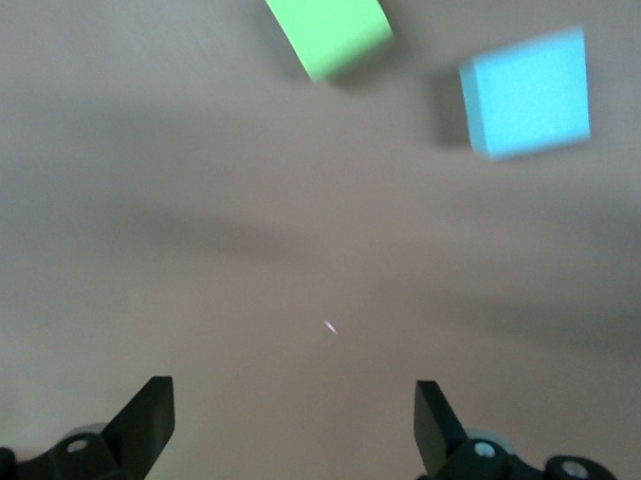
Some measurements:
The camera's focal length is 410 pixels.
How far are the surface at [505, 451] and the surface at [15, 48] from each other? Tell me briefly.
Roughly 17.8 in.
Estimate the distance that separates the surface at [587, 423] and the surface at [529, 145]. Tell me briefly.
Close to 11.1 in.
Of the two, the surface at [529, 145] and the surface at [505, 451], which one is farther back? Answer in a sentence.
The more distant is the surface at [529, 145].
Which one's further back, the surface at [131, 44] or the surface at [243, 446]? Answer in a sentence.
The surface at [243, 446] sits farther back.
Guess how far the surface at [587, 423] is from the lens. Answer in a sentence.
The depth is 14.8 in.
The surface at [305, 44] is how far from the camera? Answer in a sentence.
The camera is 10.3 in from the surface at [305, 44].
